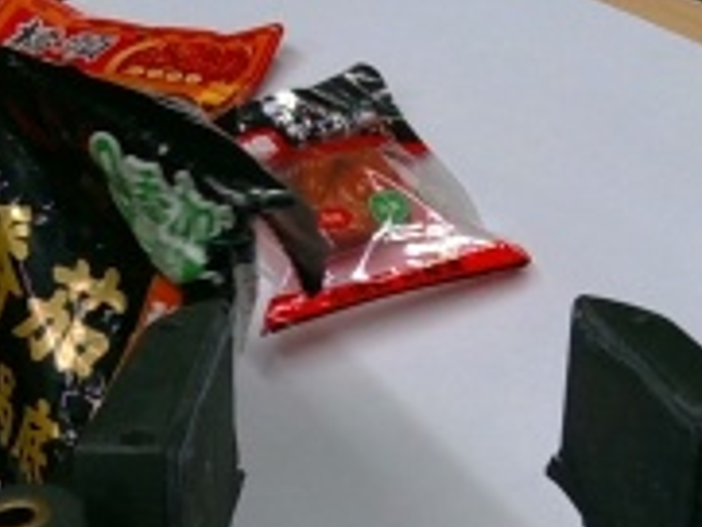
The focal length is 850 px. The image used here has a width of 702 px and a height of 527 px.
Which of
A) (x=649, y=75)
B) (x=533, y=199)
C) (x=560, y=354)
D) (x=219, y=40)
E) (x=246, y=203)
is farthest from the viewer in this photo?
(x=219, y=40)

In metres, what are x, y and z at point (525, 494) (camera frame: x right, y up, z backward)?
(0.055, -0.073, -0.264)

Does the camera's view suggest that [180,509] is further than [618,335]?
No

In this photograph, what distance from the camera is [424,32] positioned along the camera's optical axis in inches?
19.16

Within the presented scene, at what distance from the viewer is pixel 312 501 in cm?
26.6

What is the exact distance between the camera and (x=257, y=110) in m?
0.41

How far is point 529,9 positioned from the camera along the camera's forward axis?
1.640 feet

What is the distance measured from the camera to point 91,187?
0.543 ft

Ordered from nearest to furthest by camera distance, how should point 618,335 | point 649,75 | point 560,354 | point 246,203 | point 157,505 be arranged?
point 157,505 → point 618,335 → point 246,203 → point 560,354 → point 649,75

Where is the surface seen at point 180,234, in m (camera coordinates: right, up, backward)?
(-0.032, 0.005, -0.156)

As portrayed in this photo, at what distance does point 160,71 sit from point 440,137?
157mm

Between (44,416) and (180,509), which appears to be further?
(44,416)

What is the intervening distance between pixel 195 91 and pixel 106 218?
28.1 centimetres

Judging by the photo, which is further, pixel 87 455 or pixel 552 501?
pixel 552 501

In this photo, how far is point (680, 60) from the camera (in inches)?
17.70

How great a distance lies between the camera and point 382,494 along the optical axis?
0.27 meters

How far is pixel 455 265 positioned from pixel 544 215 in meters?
0.06

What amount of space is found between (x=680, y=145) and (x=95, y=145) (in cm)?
30.9

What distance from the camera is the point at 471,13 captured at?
50.1 centimetres

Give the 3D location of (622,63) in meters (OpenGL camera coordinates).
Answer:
(0.142, 0.104, -0.451)

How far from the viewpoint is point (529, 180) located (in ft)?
1.25

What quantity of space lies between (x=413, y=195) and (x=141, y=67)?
0.19 metres

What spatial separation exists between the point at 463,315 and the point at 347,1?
0.892ft
